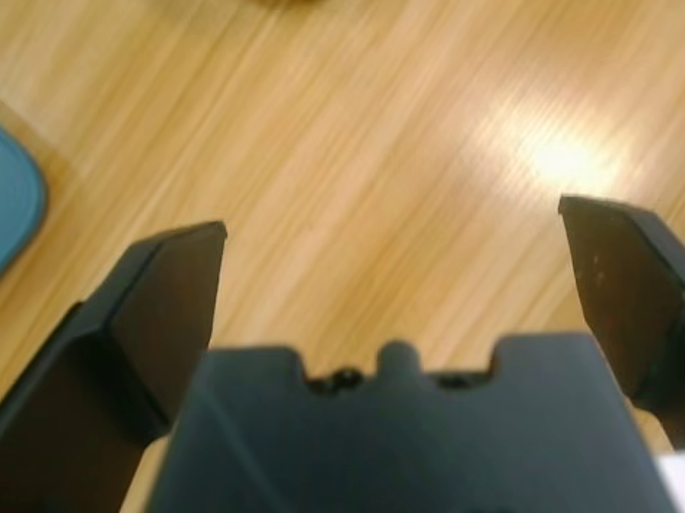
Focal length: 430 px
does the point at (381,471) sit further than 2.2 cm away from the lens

Yep.

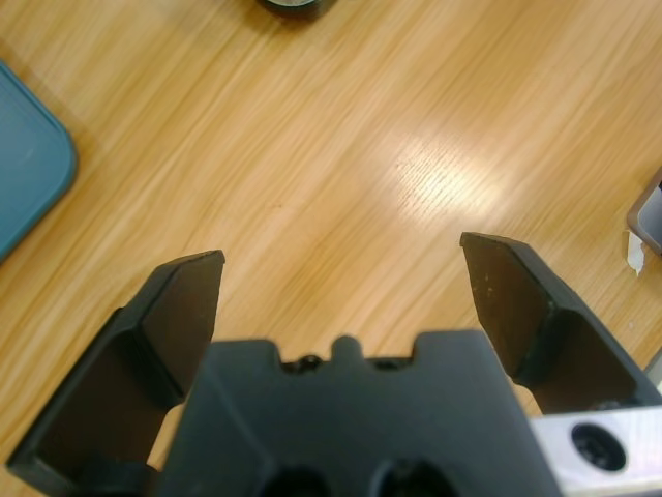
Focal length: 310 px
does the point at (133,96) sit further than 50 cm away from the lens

Nope.

